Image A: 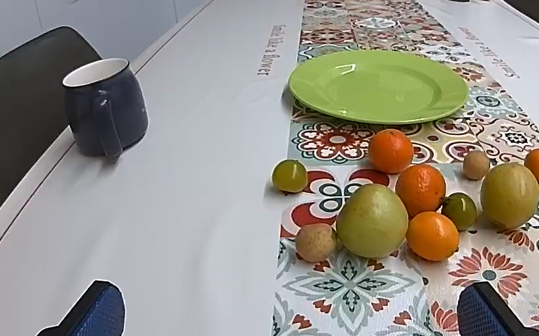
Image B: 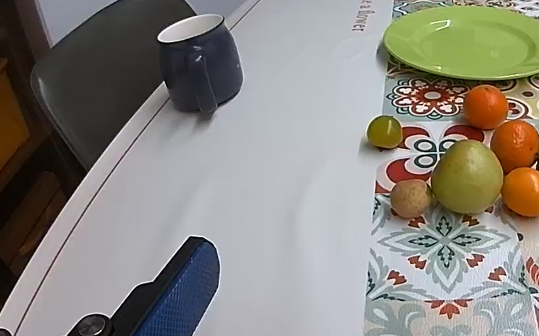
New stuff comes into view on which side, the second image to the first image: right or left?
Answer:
Right
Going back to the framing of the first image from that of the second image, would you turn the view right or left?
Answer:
Right
